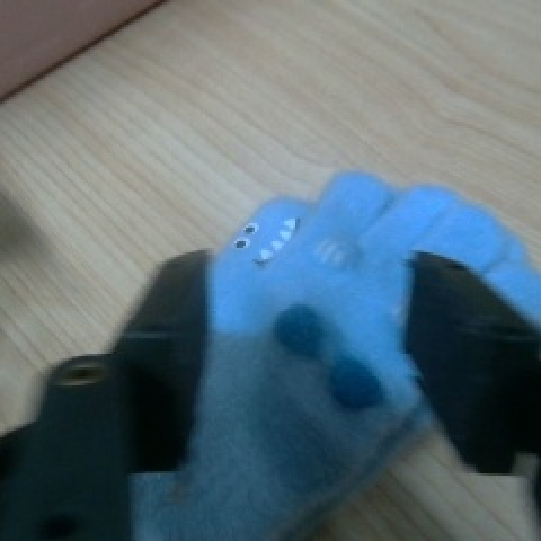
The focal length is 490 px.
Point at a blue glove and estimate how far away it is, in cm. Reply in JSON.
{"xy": [312, 406], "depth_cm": 11.4}
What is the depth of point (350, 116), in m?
0.195
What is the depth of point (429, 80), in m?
0.200
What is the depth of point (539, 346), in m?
0.071
